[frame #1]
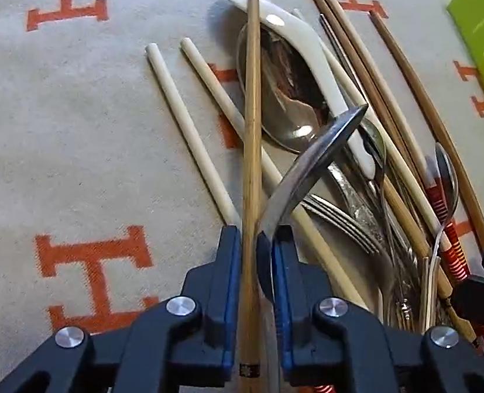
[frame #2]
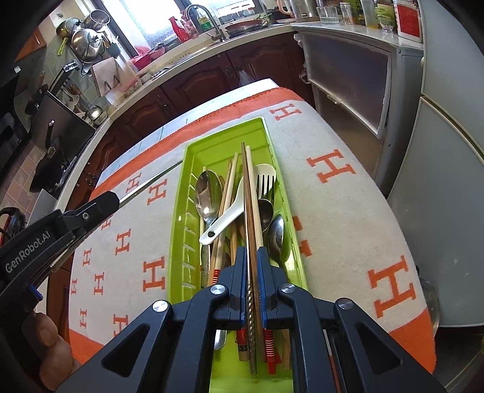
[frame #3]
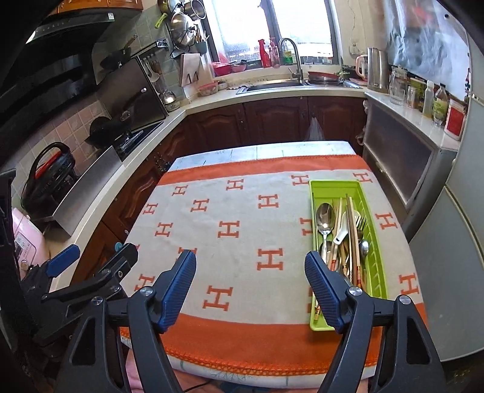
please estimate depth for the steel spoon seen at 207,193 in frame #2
8in from the camera.
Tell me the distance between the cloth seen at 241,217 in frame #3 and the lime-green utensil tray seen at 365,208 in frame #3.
10in or so.
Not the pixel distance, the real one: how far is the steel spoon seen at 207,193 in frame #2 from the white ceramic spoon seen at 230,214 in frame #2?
The distance is about 2in.
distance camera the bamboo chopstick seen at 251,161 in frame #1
Estimated at 5in.
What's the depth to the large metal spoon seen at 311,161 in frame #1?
That's 5in.
